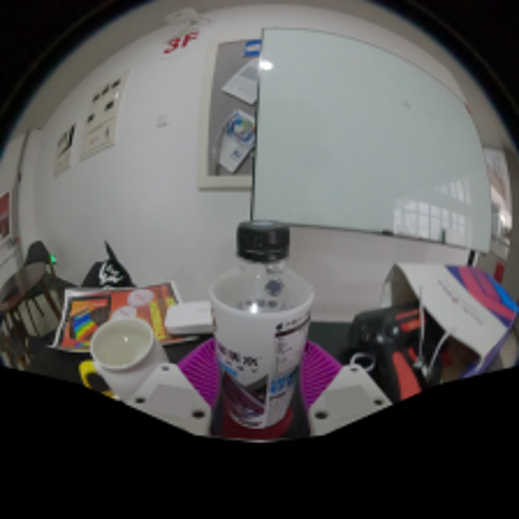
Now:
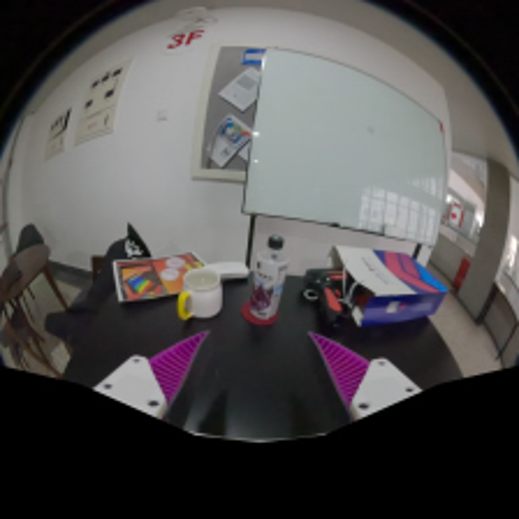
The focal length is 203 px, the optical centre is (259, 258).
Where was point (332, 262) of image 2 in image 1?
[391, 293]
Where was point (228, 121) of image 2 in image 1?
[235, 118]
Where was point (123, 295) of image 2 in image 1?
[60, 339]
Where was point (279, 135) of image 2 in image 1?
[293, 112]
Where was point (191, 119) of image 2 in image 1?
[193, 121]
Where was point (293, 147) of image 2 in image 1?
[315, 125]
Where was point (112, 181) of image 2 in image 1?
[115, 198]
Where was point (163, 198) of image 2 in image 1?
[168, 214]
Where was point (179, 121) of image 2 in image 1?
[180, 125]
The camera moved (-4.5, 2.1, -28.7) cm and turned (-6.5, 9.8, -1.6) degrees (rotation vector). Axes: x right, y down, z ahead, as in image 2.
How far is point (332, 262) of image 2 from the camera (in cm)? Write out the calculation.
Same point in image 1: (391, 293)
Lens distortion: too large to triangulate
Estimated depth ~ 71.7 cm
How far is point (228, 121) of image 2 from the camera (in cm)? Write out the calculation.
Same point in image 1: (235, 118)
Lens distortion: too large to triangulate
Estimated depth ~ 101.1 cm
